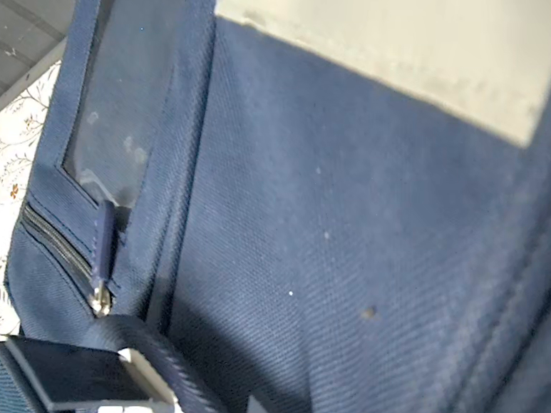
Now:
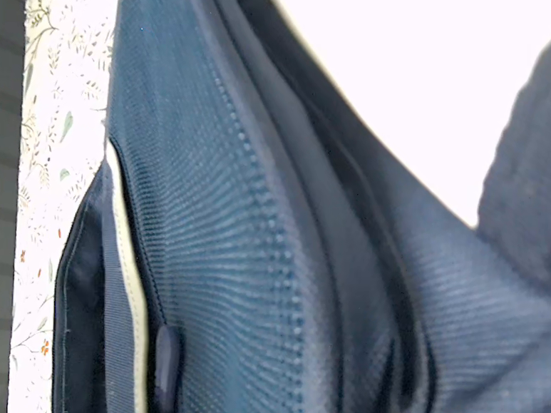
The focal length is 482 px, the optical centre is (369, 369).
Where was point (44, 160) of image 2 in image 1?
out of view
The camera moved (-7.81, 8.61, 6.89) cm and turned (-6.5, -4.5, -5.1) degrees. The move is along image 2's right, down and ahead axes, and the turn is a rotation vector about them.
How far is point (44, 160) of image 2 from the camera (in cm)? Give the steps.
Match in image 1: out of view, so can't triangulate
Depth ≈ 44.7 cm
